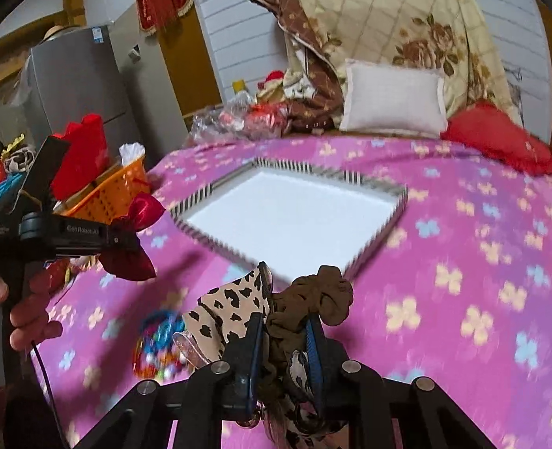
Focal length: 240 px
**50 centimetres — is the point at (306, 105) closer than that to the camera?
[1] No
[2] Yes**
[1] No

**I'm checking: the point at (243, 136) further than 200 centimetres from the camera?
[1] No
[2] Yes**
[1] No

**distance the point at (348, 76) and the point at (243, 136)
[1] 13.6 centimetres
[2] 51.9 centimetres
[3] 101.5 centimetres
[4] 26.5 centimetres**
[2] 51.9 centimetres

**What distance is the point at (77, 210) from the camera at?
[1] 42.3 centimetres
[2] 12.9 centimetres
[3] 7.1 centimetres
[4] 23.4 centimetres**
[1] 42.3 centimetres

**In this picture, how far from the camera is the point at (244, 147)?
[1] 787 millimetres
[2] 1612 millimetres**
[1] 787 millimetres

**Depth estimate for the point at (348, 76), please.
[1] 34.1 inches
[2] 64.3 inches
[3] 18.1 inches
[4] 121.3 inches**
[1] 34.1 inches

